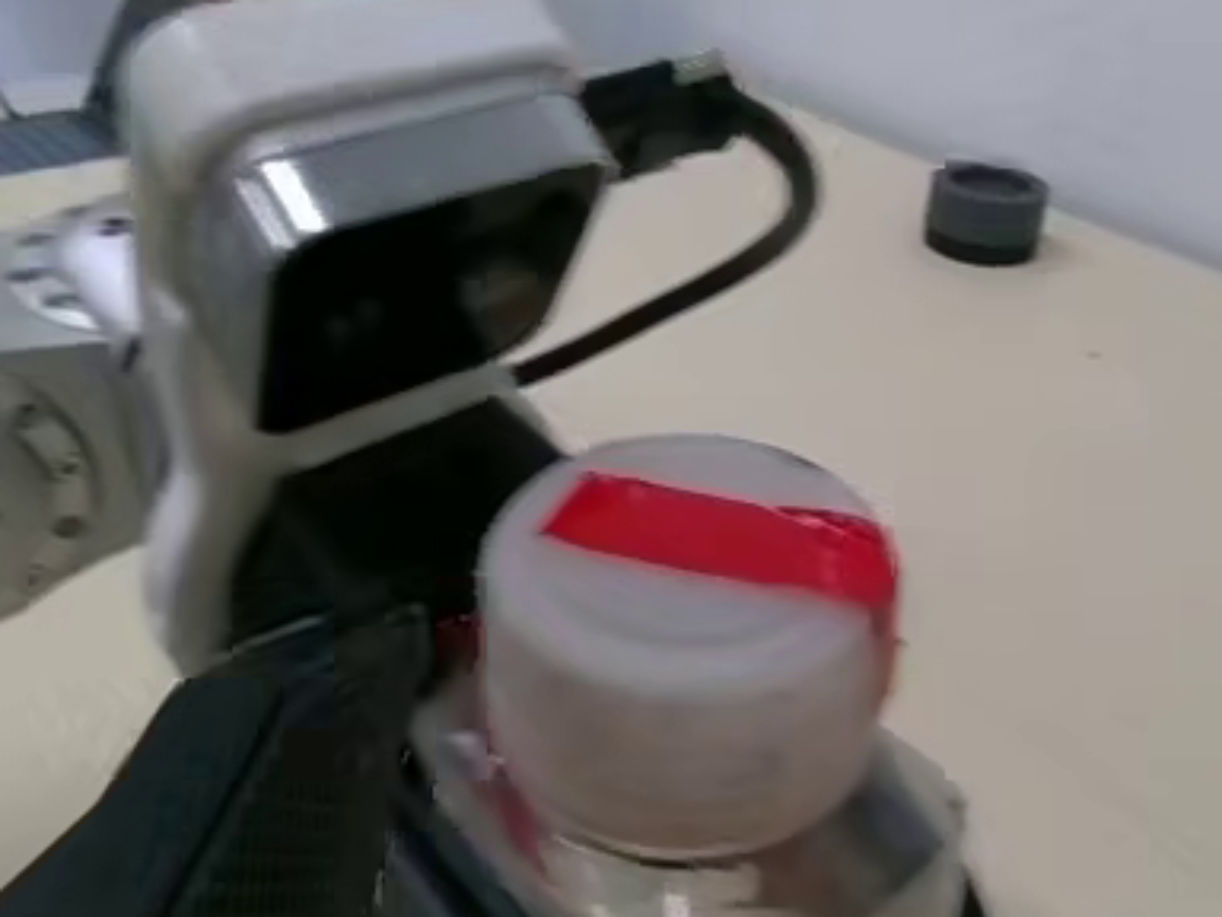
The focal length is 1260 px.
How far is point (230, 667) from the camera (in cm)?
8.1
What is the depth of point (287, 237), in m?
0.123
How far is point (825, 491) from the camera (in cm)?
12.4
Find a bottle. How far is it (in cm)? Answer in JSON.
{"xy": [666, 762], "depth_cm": 10.9}
